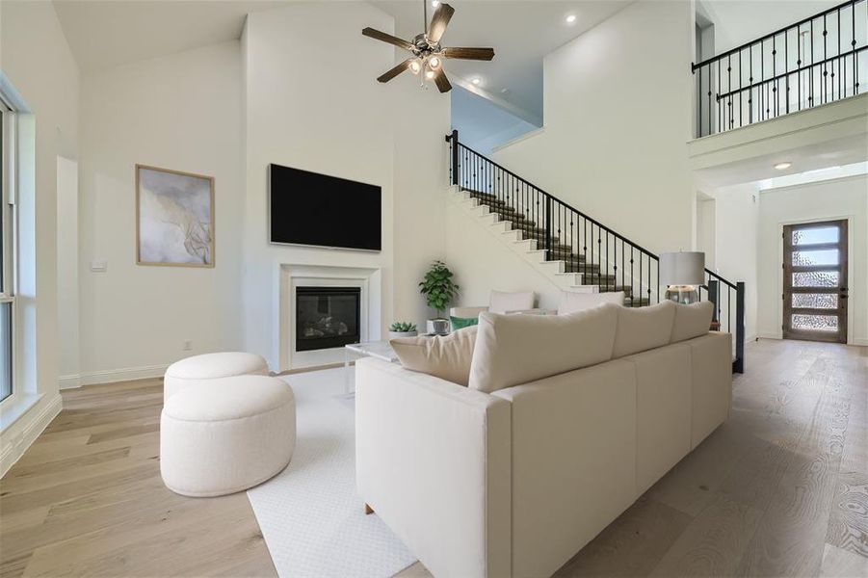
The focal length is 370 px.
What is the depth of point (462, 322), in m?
3.819
